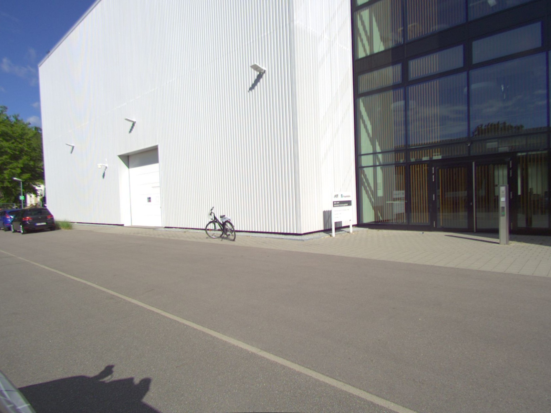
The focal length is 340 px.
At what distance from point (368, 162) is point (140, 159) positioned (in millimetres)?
13455

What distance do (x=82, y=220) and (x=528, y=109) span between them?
27.3 metres

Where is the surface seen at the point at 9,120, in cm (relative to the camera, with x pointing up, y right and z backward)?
(1137, -3626, -4602)

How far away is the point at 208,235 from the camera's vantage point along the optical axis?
1244 centimetres

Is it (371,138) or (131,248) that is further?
(371,138)

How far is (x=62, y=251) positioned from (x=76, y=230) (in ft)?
33.9

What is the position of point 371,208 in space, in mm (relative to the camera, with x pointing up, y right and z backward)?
(-66, 4309, -15523)

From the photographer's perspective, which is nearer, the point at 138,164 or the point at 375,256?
the point at 375,256

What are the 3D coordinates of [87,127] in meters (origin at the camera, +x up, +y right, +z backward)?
(5.52, -13.51, -24.40)

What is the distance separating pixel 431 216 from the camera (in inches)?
497

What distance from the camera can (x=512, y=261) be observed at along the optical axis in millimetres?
6805

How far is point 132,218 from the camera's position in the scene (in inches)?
857

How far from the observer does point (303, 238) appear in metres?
11.4

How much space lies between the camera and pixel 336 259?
787 cm

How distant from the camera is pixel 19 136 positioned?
4358 cm

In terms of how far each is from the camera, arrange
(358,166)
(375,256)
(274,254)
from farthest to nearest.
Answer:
(358,166)
(274,254)
(375,256)

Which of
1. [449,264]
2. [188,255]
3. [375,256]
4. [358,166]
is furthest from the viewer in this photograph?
[358,166]

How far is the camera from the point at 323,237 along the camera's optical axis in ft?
38.4

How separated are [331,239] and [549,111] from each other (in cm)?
730

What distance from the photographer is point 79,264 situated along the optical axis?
907 cm

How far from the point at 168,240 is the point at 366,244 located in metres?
7.39

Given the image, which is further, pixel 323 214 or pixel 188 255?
pixel 323 214

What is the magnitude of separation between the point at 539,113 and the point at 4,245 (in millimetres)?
21114
